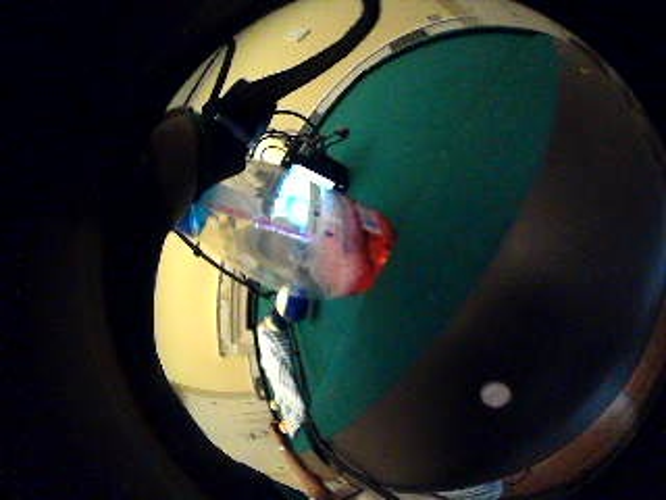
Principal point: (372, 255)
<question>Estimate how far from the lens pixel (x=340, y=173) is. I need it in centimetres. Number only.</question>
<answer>23.3</answer>
